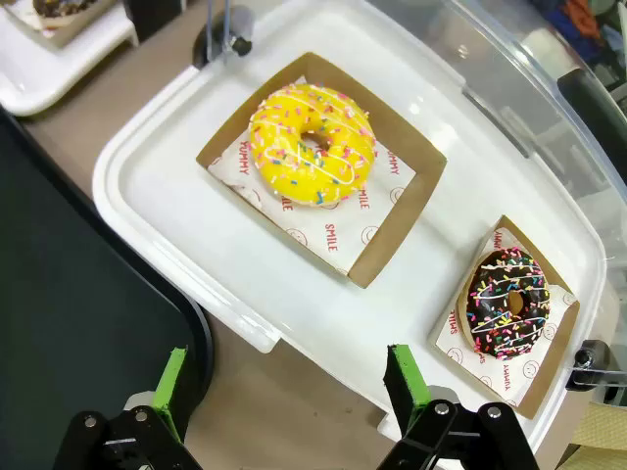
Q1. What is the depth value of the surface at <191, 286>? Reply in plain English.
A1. Around 22 cm.

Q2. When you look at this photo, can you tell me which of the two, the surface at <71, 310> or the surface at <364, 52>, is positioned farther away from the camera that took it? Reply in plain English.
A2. It's the surface at <364, 52>.

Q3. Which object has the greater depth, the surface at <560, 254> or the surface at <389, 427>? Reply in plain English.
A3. That's the surface at <560, 254>.

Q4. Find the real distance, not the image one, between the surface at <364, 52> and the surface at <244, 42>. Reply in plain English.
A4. Roughly 13 cm.

